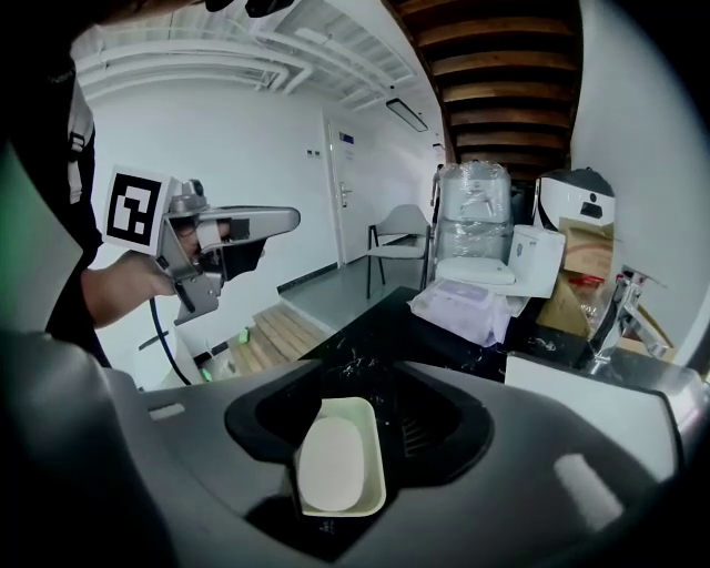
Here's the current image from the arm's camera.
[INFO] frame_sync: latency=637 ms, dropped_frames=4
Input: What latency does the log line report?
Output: The log line reports a latency of 637 ms.
Input: Estimate, in the real 3D scene, the distance from the black counter at 378,323 to point 313,265. Use centimeters. No need to be exact. Answer in a sentence.
Output: It comes to 191 centimetres.
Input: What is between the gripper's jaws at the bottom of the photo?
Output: A pale green dish with a white oval in it
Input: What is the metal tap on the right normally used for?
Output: Turning water on and off
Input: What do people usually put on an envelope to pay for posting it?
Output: A postage stamp
Input: For this image, is the camera closer to point 358,418 or not, when compared with the black counter at 378,323? Write 1 for yes and 0 for no.
Output: 1
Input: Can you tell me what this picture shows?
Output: A wide-angle view of a white-walled room with a black counter, a tap, a chair, wrapped items under a wooden staircase, and a person's hand on a handheld device with a black-and-white marker.
